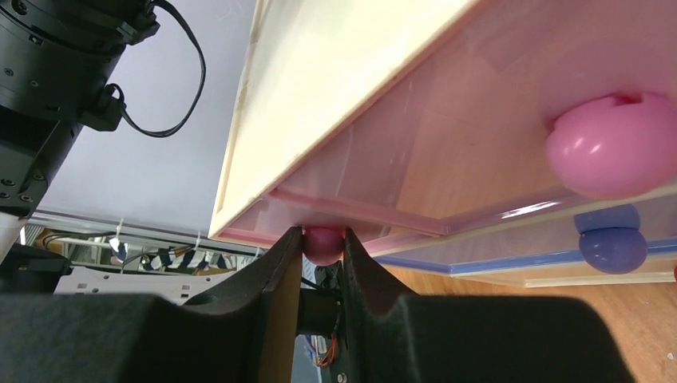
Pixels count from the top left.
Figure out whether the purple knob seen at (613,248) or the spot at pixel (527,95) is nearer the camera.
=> The nearer one is the spot at pixel (527,95).
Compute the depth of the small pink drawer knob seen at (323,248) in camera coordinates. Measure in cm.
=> 13.4 cm or so.
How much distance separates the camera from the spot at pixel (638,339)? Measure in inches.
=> It's about 1.2 in away.
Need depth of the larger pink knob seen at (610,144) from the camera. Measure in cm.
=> Roughly 6.4 cm from the viewpoint.
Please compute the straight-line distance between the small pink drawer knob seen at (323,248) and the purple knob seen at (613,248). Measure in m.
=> Roughly 0.103 m in a straight line.
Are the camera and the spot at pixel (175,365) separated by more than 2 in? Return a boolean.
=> false
